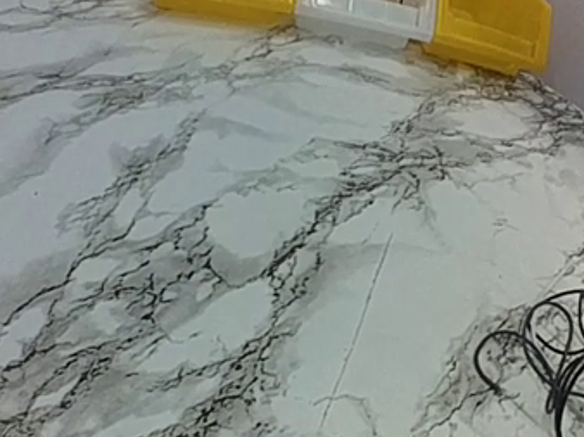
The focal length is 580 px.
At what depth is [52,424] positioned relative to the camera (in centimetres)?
19.9

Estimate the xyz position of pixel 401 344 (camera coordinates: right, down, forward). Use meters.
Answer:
(0.051, 0.059, 0.265)

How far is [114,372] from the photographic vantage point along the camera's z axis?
0.728 feet

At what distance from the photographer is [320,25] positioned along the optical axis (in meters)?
0.474

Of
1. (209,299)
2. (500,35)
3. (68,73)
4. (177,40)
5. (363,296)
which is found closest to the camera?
(209,299)

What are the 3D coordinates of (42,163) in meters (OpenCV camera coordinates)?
(-0.136, -0.030, 0.297)

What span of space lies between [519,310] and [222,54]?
0.275 meters

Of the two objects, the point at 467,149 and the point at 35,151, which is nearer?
the point at 35,151

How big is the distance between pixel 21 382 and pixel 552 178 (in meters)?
0.374

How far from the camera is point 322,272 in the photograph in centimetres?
28.6

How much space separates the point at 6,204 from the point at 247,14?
0.268 meters

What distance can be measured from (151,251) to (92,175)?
2.40 inches

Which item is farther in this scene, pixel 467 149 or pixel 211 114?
pixel 467 149

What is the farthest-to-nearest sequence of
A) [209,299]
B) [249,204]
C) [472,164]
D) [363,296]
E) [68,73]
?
[472,164], [68,73], [249,204], [363,296], [209,299]

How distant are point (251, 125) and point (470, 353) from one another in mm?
192

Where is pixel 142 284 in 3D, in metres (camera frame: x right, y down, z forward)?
(-0.068, 0.029, 0.257)

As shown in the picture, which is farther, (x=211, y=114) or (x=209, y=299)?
(x=211, y=114)

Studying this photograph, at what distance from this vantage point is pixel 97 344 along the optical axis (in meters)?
0.229

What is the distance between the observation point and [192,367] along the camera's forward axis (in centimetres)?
23.2

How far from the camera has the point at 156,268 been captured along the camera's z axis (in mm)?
264

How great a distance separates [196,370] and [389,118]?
248 millimetres

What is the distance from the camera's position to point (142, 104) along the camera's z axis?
0.353m

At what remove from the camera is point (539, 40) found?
1.615 ft
